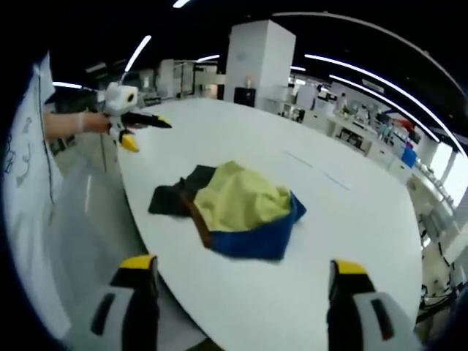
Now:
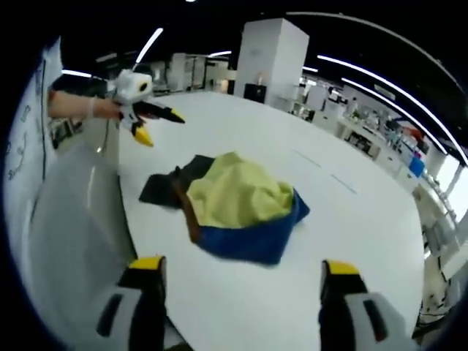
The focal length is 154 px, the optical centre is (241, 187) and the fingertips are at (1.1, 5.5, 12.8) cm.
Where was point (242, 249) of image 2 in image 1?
[249, 249]
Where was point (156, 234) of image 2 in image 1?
[170, 242]
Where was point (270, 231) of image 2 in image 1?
[273, 231]
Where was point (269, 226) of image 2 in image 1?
[272, 227]
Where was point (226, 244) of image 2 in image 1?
[235, 246]
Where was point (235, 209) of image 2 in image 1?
[241, 214]
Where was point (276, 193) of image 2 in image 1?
[275, 197]
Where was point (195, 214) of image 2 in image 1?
[204, 221]
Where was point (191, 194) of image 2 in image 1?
[199, 203]
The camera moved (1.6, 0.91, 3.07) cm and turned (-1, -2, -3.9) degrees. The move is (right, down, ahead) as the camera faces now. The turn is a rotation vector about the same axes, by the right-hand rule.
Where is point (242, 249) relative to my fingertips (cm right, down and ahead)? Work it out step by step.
In image 1: (249, 249)
Lens distortion: small
Corrected for the turn = (249, 249) rotated by (1, 2, 3.9) degrees = (250, 247)
Disparity in x = 250 - 242 = 8 px, too small to triangulate
Depth ≈ 23.2 cm
Right of the camera ≈ 0.2 cm
Down from the camera ≈ 9.9 cm
From the fingertips = (right, down, depth) - fingertips = (0.2, 9.9, 23.2) - (1.1, 5.5, 12.8) = (-0.9, 4.4, 10.4) cm
Between the fingers? no
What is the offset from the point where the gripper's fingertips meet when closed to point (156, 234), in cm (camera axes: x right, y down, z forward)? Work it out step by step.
In image 1: (170, 242)
Lens distortion: too large to triangulate
Depth ≈ 23.2 cm
Right of the camera ≈ -14.8 cm
Down from the camera ≈ 8.2 cm
From the fingertips = (right, down, depth) - fingertips = (-14.8, 8.2, 23.2) - (1.1, 5.5, 12.8) = (-15.9, 2.7, 10.4) cm
Between the fingers? no
